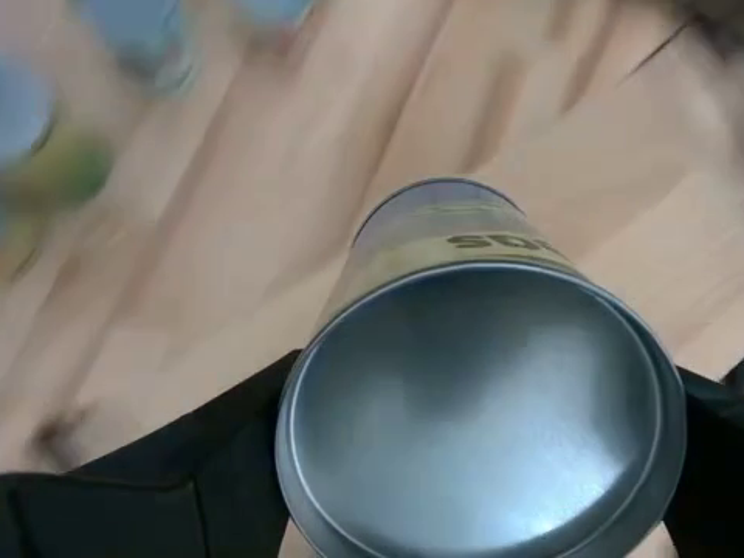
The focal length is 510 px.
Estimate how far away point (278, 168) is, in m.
0.417
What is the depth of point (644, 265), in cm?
32.1
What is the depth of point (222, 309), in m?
0.395
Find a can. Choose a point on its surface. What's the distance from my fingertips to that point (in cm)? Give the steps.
Where the fingertips would meet: pixel (473, 368), depth ≈ 10.9 cm
Can: pixel (481, 427), depth ≈ 8.2 cm
Forward = object depth − fingertip depth = 8.2 − 10.9 = -2.7 cm
Right of the fingertips ≈ -0.1 cm
Down from the fingertips ≈ 0.5 cm
Straight-line distance = √(forward² + right² + down²) = √((-2.7)² + (-0.1)² + 0.5²) = 2.7 cm
